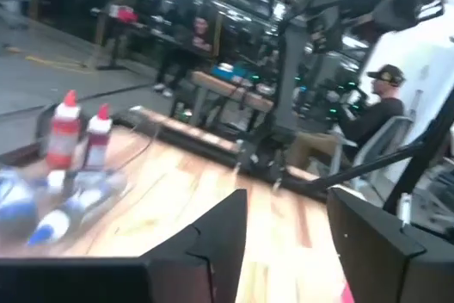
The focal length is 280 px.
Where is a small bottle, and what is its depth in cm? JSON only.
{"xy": [66, 121], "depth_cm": 42.9}
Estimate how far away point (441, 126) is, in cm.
66.7
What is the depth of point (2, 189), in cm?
31.8
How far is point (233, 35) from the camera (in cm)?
419.3
